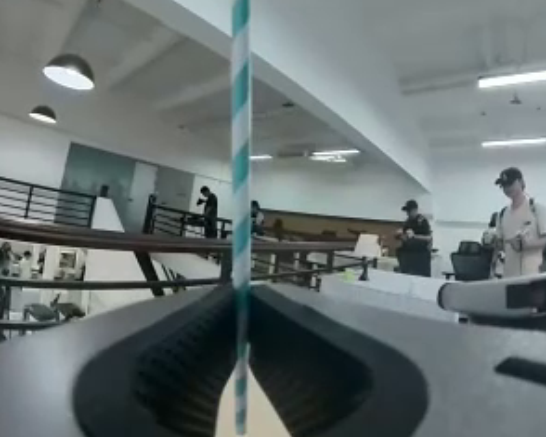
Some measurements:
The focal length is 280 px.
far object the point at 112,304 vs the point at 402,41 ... the point at 112,304
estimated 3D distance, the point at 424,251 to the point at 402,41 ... 2.74 m
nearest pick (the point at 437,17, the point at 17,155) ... the point at 437,17
